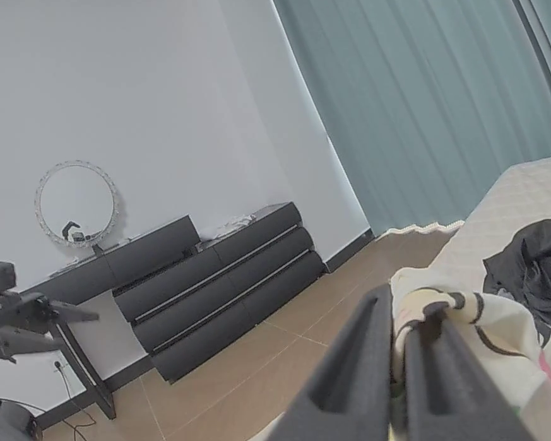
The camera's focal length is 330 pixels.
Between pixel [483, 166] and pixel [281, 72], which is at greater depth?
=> Pixel [281, 72]
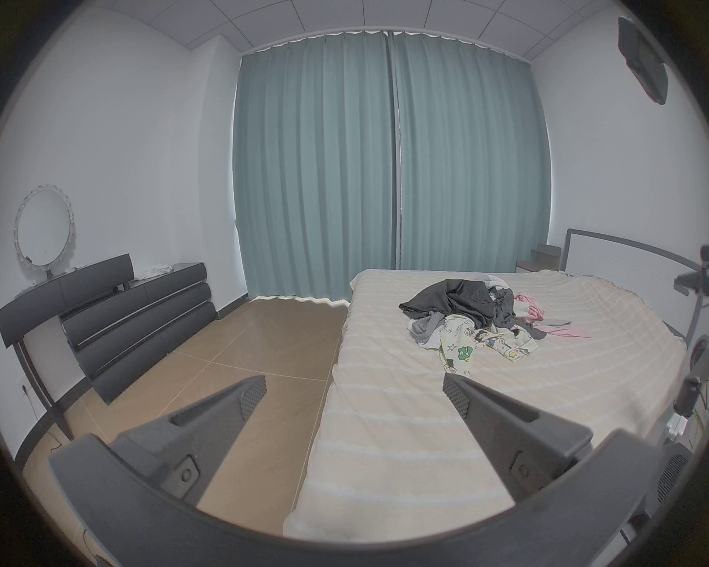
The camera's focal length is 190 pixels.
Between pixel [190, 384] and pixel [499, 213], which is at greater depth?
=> Pixel [499, 213]
